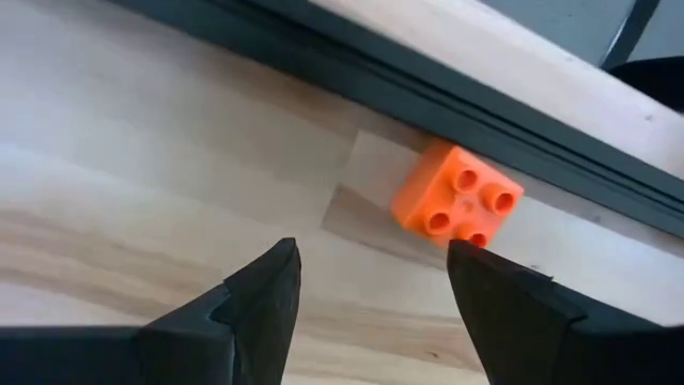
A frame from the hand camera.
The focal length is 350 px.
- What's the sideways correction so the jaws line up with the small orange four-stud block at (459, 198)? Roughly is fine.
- It comes to 3 centimetres right.
